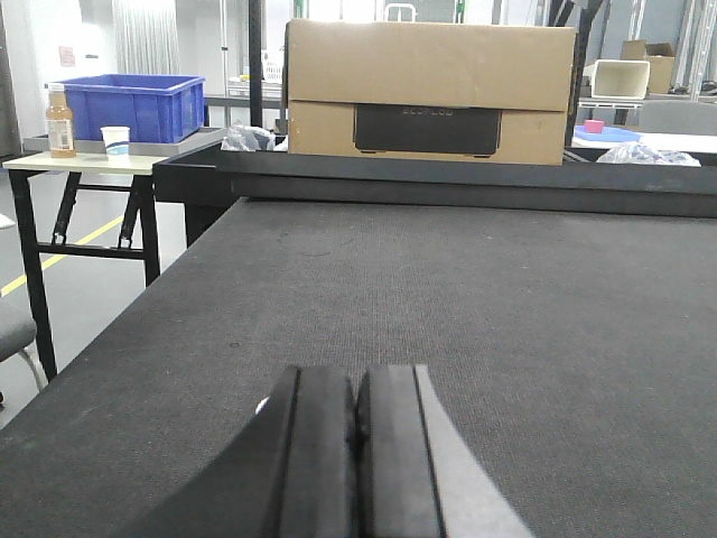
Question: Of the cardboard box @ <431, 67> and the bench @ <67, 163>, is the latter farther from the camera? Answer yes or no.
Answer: Yes.

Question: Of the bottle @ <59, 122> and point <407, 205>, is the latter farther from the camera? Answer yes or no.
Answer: No.

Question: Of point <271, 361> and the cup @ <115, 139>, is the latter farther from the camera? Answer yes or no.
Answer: Yes.

